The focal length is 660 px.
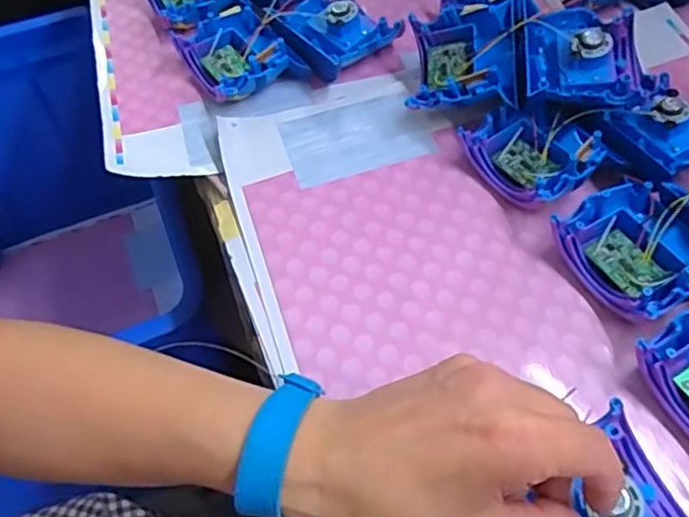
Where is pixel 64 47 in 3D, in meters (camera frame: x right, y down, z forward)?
(-0.353, -0.268, 0.799)

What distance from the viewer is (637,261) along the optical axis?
40.5 cm

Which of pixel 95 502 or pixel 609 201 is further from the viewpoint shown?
pixel 95 502

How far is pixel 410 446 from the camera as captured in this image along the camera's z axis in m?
0.260

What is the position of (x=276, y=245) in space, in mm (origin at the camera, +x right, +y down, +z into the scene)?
(-46, -11, 447)

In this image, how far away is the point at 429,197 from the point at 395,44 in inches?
6.21

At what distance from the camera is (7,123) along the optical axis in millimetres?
836

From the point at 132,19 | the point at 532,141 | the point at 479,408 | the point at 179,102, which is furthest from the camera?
the point at 132,19

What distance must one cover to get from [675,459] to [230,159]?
1.117 ft

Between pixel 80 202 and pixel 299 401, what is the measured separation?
77.3cm

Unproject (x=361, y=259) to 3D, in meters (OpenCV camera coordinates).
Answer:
(0.012, -0.001, 0.438)

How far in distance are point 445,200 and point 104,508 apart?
0.357m

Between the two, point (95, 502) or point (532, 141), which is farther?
point (95, 502)

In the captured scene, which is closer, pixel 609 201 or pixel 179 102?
pixel 609 201

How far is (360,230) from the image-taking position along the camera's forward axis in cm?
45.0

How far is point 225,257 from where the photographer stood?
0.456 metres

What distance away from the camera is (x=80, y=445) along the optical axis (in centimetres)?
30.1

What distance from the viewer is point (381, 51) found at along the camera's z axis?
1.774 feet

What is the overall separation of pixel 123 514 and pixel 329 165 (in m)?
0.315

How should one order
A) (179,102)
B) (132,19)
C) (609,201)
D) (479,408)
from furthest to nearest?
(132,19), (179,102), (609,201), (479,408)

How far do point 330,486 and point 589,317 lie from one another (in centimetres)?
21.7

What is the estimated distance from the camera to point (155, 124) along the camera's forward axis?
0.515 meters

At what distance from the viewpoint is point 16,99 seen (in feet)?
2.666
